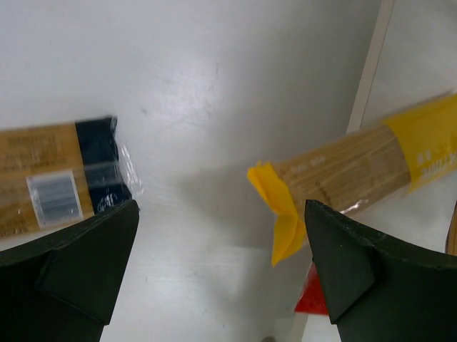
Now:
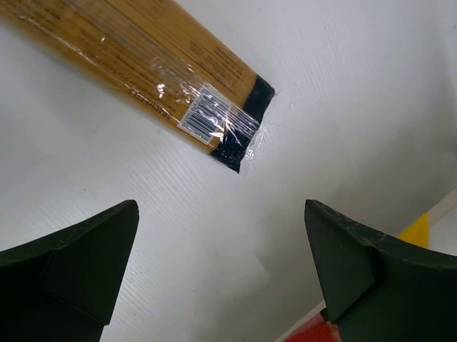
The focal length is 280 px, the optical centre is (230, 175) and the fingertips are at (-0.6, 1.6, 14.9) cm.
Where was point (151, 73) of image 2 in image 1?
out of view
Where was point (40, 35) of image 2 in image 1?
out of view
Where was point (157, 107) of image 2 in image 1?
[7, 233]
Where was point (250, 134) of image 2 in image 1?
[112, 176]
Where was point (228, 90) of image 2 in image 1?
[55, 163]
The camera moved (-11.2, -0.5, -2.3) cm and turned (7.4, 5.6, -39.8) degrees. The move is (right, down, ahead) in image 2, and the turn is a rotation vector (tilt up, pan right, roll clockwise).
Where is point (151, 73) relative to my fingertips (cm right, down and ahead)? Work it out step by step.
Same point in image 1: out of view, so can't triangulate
Estimated depth ~ 18.1 cm
Right of the camera = (x - centre x) * depth / focal length = (151 - 230) * 18.1 / 280 = -5.1 cm
Down from the camera = (y - centre y) * depth / focal length = (73 - 175) * 18.1 / 280 = -6.6 cm
From the fingertips = (right, down, depth) - fingertips = (-5.1, -6.6, 18.1) - (-0.6, 1.6, 14.9) = (-4.5, -8.2, 3.2) cm
Between the fingers? no
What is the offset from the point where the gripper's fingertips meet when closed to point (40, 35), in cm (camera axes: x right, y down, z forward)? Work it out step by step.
Same point in image 1: out of view, so can't triangulate
Estimated depth ~ 15.6 cm
Right of the camera ~ -10.7 cm
Down from the camera ~ -7.9 cm
From the fingertips = (right, down, depth) - fingertips = (-10.7, -7.9, 15.6) - (-0.6, 1.6, 14.9) = (-10.1, -9.5, 0.7) cm
Between the fingers? no
